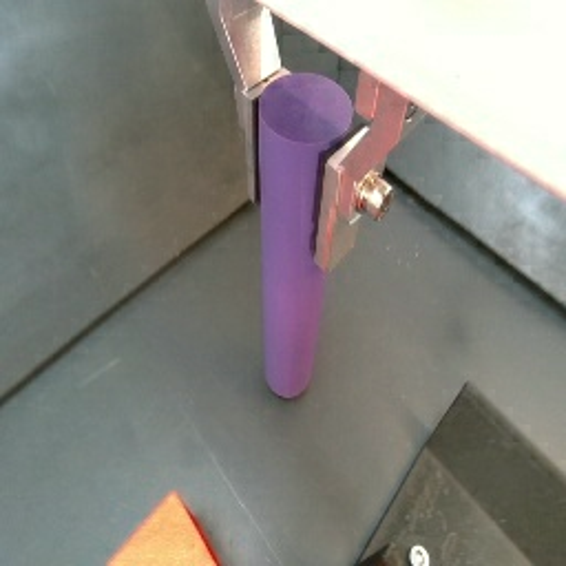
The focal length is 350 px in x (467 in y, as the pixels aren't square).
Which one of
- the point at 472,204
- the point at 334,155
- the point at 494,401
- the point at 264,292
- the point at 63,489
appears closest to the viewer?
the point at 334,155

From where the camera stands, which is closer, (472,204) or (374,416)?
(374,416)

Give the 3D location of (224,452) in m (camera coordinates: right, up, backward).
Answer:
(-0.033, -0.080, -0.221)

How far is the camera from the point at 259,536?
0.200m

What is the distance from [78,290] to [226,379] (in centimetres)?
11.7

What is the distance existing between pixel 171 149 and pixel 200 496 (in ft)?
0.637

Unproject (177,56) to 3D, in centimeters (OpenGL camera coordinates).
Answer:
(-7.9, 13.8, -27.6)

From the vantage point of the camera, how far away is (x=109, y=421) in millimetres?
229

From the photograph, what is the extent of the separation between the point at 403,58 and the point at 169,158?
236mm

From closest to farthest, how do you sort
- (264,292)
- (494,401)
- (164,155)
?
(264,292), (494,401), (164,155)

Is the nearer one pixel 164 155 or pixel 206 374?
pixel 206 374

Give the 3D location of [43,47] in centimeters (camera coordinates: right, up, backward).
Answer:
(-15.7, 12.0, -23.0)

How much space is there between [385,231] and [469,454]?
0.512 feet

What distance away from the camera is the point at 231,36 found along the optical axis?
0.127 m

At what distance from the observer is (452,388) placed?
0.243m

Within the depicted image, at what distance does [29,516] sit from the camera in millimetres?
203

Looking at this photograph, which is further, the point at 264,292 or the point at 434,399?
the point at 434,399

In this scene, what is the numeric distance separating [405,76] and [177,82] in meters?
0.246

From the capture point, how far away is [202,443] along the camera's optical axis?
0.224 m

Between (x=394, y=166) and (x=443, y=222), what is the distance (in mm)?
60

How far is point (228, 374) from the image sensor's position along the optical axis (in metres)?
0.246

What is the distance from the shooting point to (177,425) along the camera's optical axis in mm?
229

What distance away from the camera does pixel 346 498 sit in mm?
210
